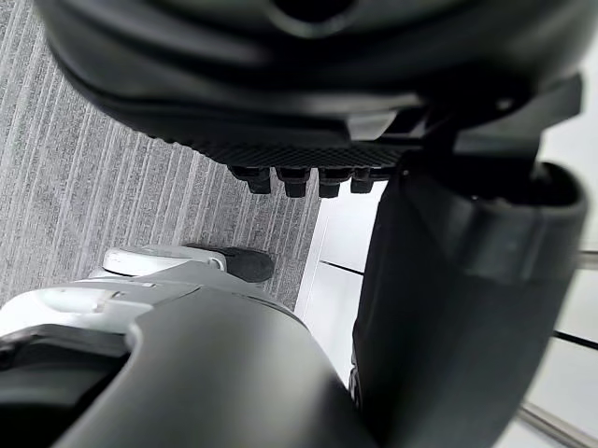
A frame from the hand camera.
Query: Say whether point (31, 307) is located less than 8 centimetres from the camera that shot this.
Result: No.
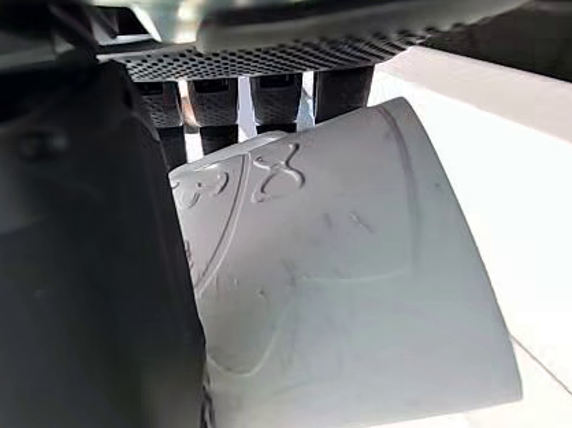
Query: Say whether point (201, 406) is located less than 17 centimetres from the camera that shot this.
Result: Yes.
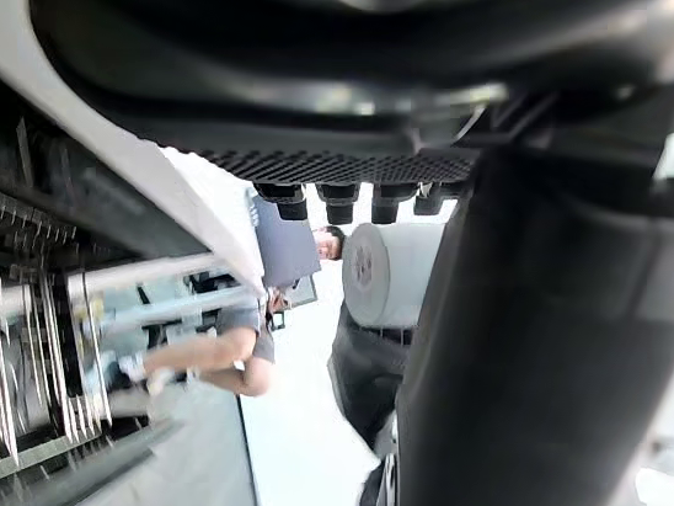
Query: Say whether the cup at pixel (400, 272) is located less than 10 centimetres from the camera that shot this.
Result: No.
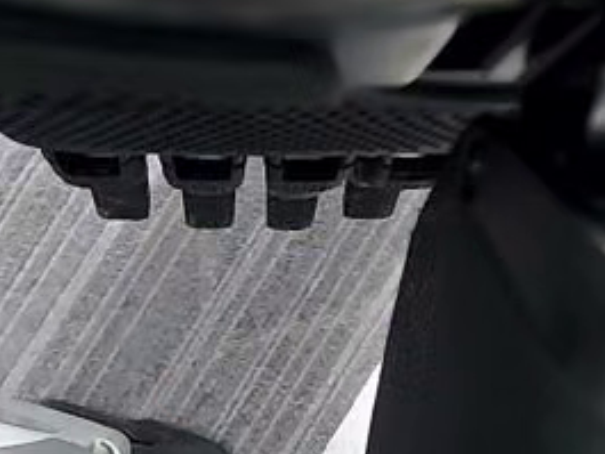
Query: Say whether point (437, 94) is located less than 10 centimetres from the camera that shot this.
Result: Yes.
